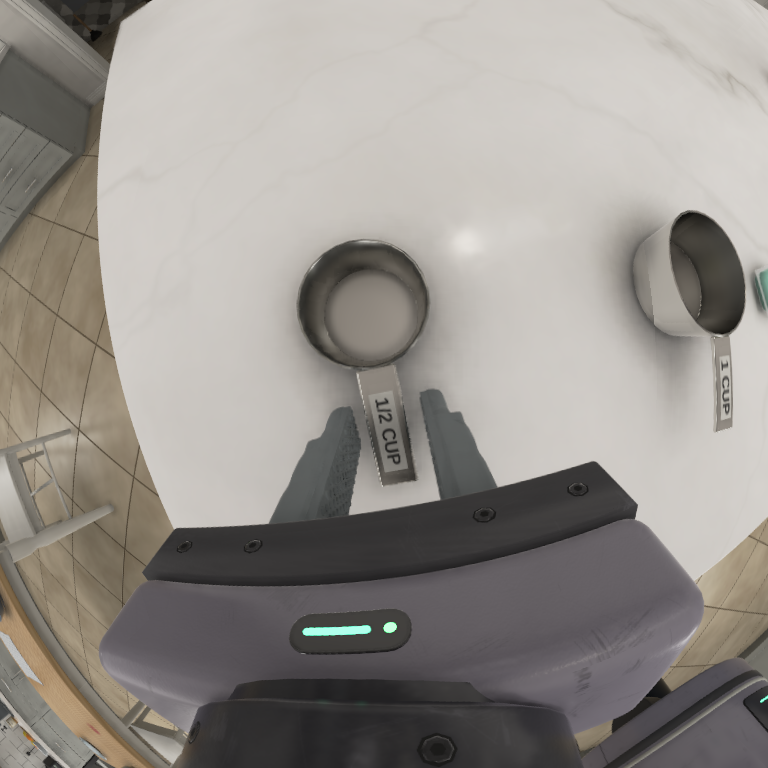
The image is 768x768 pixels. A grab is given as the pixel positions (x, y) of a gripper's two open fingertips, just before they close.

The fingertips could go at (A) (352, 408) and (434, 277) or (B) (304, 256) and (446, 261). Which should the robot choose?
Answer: A

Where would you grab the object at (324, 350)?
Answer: [[311, 361], [444, 332]]

